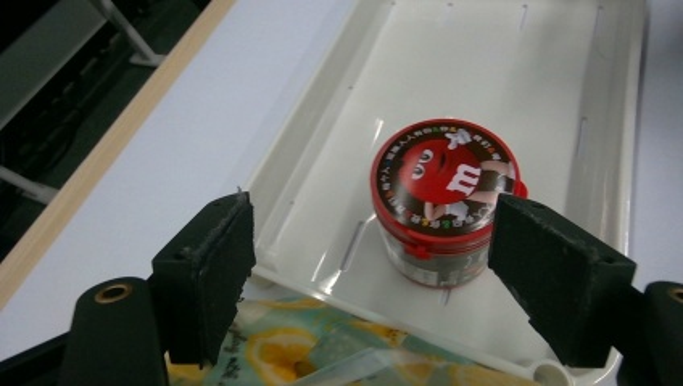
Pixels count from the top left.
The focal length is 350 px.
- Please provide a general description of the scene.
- A white tray rests on a pale surface with a wooden edge, and a round container with a red and dark printed lid stands inside it. Two black gripper fingers extend into view from the lower left and right. A teal and yellow patterned material with images of lemons lies at the bottom of the view, and a dark floor is visible at the upper left.
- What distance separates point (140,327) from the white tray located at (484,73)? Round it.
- roughly 11 inches
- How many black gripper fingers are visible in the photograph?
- Two.
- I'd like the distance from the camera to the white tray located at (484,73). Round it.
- That's 11 inches.
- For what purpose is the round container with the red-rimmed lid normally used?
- Holding candy.
